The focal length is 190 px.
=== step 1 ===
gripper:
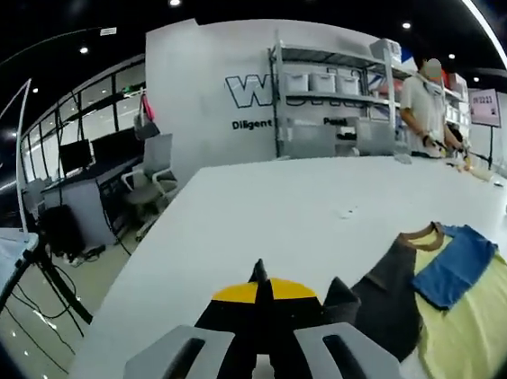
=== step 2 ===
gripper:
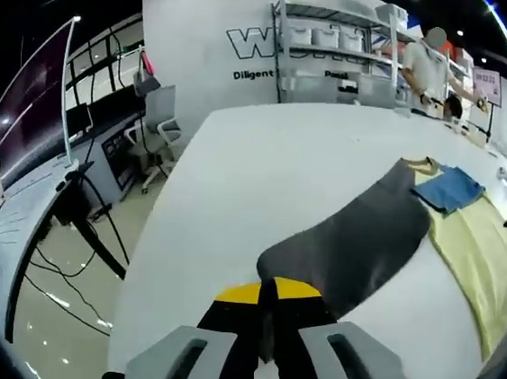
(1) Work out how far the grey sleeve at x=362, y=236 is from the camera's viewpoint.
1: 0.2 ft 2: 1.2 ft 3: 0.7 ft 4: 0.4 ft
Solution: 3
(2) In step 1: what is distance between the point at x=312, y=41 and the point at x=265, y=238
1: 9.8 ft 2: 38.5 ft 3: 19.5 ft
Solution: 1
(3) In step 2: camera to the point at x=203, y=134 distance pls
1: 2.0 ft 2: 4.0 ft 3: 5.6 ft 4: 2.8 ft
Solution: 1
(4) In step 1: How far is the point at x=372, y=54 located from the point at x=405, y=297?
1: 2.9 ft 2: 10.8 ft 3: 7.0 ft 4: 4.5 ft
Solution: 2
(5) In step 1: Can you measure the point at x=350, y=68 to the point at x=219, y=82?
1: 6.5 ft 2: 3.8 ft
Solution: 1
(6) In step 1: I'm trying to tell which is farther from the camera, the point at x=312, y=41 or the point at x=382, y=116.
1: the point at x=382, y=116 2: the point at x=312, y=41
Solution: 1
